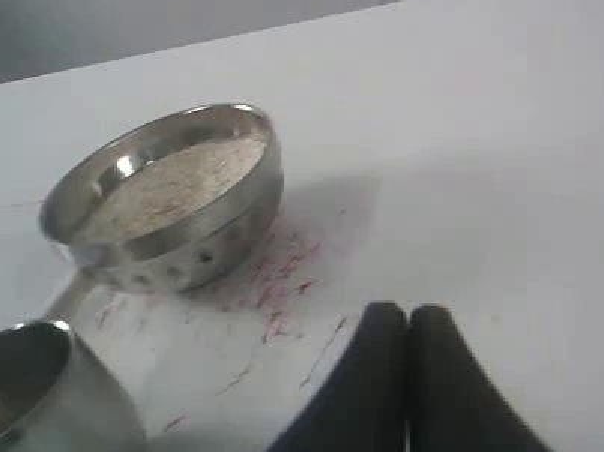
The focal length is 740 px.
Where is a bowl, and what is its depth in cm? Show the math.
Location: (184, 245)
Endpoints: (70, 256), (280, 151)
Apparent size = sqrt((280 - 70)^2 + (256 - 151)^2) = 235 px
True size ≈ 12.5 cm
Depth = focal length * true size / apparent size = 740 * 12.5 / 235 = 39.4 cm
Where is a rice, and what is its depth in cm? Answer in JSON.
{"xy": [175, 185], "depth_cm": 44.8}
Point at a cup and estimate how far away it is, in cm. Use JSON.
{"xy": [48, 448], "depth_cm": 27.9}
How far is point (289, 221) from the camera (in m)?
0.48
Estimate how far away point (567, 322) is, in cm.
34.2
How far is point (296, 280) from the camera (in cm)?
42.4
